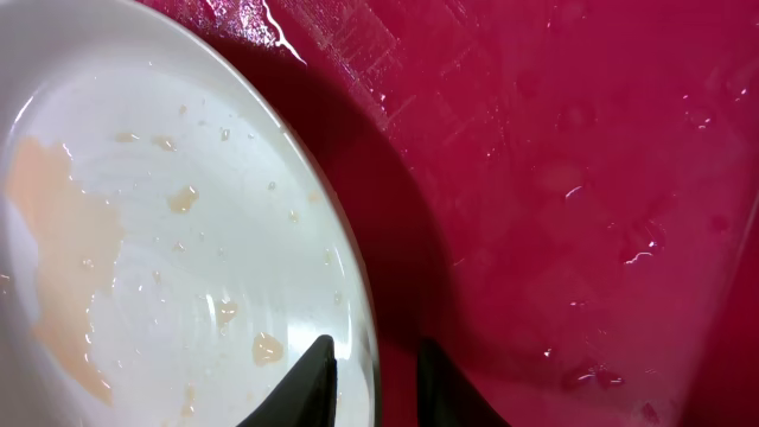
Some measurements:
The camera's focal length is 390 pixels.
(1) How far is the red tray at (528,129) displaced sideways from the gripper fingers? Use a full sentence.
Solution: The side-to-side move that centers the gripper on the red tray at (528,129) is 3.3 centimetres to the right.
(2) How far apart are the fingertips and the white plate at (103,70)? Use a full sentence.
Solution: The white plate at (103,70) lies roughly 11.6 centimetres from the fingertips.
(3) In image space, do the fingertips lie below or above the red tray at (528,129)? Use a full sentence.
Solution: In the image, the fingertips are below the red tray at (528,129).
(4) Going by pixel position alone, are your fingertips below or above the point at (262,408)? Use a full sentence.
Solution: The fingertips appear above the point at (262,408) in the image.
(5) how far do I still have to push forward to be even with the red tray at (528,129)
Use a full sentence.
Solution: Projected onto the approach axis, the distance from the fingertips to the red tray at (528,129) comes to 1.2 centimetres.
